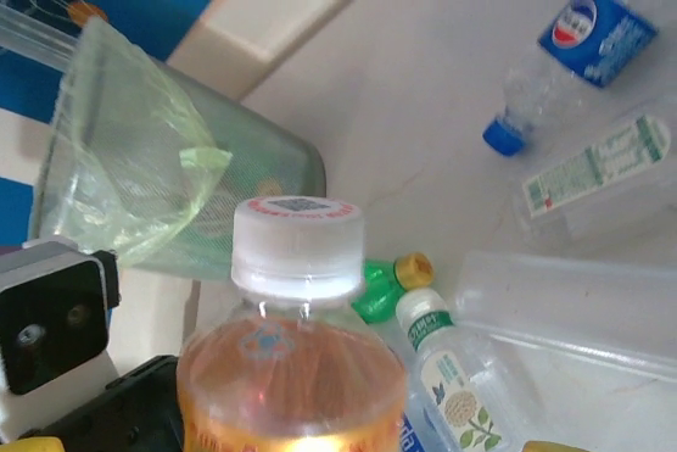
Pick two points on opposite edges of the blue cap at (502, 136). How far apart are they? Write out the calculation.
True size ≈ 3.1 cm
Endpoints: (488, 126), (520, 150)
Size in pixels = √((520 - 488)² + (150 - 126)²) = 40 px
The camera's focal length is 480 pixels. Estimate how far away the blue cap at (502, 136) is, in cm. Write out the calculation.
Depth = focal length · true size / size in pixels = 480 · 3.1 / 40 = 37.2 cm
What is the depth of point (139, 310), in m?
0.821
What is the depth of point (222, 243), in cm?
51.8
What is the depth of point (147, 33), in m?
0.751
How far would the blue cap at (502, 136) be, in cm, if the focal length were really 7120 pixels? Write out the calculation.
Depth = focal length · true size / size in pixels = 7120 · 3.1 / 40 = 551.8 cm
